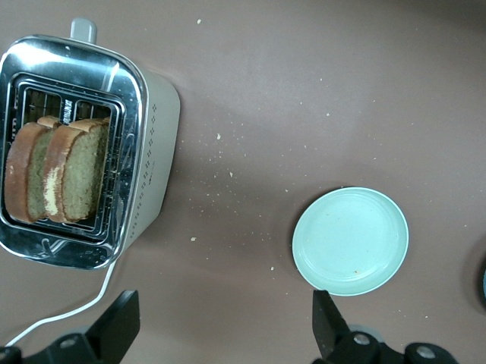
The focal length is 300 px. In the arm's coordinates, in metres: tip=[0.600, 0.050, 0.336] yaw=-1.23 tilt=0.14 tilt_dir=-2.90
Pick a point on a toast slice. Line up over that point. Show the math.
Toast slice: at (77, 149)
Spot straight below the gripper: (241, 175)
Gap right in the image ~ -0.149 m
Gap up in the image ~ 0.071 m
Image right, in the arm's axes = (cos(yaw), sin(yaw)) = (cos(-1.23), sin(-1.23)) = (0.334, -0.942)
Image up, in the arm's axes = (-sin(yaw), cos(yaw)) = (0.942, 0.334)
Move = gap right * image right + gap up * image up = -0.149 * (0.334, -0.942) + 0.071 * (0.942, 0.334) = (0.017, 0.164) m
Target = tip + move = (0.600, 0.050) + (0.017, 0.164) = (0.617, 0.214) m
Length of the move = sqrt(0.017**2 + 0.164**2) = 0.165 m
Lined up before moving (within 0.02 m)? 0.165 >= 0.02, so no
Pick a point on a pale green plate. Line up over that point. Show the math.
Pale green plate: at (350, 243)
Spot straight below the gripper: (241, 175)
Gap right in the image ~ 0.188 m
Gap up in the image ~ -0.124 m
Image right, in the arm's axes = (cos(yaw), sin(yaw)) = (cos(-1.23), sin(-1.23)) = (0.334, -0.942)
Image up, in the arm's axes = (-sin(yaw), cos(yaw)) = (0.942, 0.334)
Move = gap right * image right + gap up * image up = 0.188 * (0.334, -0.942) + (-0.124) * (0.942, 0.334) = (-0.054, -0.219) m
Target = tip + move = (0.600, 0.050) + (-0.054, -0.219) = (0.546, -0.169) m
Length of the move = sqrt((-0.054)**2 + (-0.219)**2) = 0.226 m
Lined up before moving (within 0.02 m)? 0.226 >= 0.02, so no
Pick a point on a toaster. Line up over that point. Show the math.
Toaster: at (71, 80)
Spot straight below the gripper: (241, 175)
Gap right in the image ~ -0.161 m
Gap up in the image ~ 0.138 m
Image right, in the arm's axes = (cos(yaw), sin(yaw)) = (cos(-1.23), sin(-1.23)) = (0.334, -0.942)
Image up, in the arm's axes = (-sin(yaw), cos(yaw)) = (0.942, 0.334)
Move = gap right * image right + gap up * image up = -0.161 * (0.334, -0.942) + 0.138 * (0.942, 0.334) = (0.076, 0.198) m
Target = tip + move = (0.600, 0.050) + (0.076, 0.198) = (0.676, 0.248) m
Length of the move = sqrt(0.076**2 + 0.198**2) = 0.212 m
Lined up before moving (within 0.02 m)? 0.212 >= 0.02, so no
